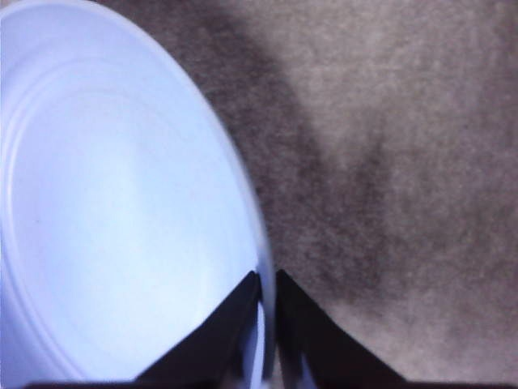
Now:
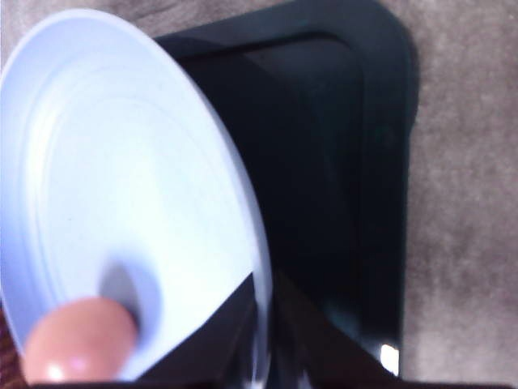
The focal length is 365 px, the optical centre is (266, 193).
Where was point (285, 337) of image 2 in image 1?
on the gripper
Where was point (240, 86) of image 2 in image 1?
out of view
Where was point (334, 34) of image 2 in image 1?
out of view
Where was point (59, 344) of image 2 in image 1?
out of view
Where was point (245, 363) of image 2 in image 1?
on the gripper
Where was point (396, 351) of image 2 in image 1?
out of view
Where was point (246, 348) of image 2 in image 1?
on the gripper
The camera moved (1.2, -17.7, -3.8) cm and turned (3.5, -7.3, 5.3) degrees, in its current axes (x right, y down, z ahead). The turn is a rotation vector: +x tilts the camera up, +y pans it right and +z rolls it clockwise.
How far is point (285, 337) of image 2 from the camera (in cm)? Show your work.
Same point in image 1: it moves with the camera, so can't triangulate
Estimated depth ≈ 8.8 cm
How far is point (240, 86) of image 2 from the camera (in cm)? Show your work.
Same point in image 1: out of view, so can't triangulate
Estimated depth ≈ 12.5 cm
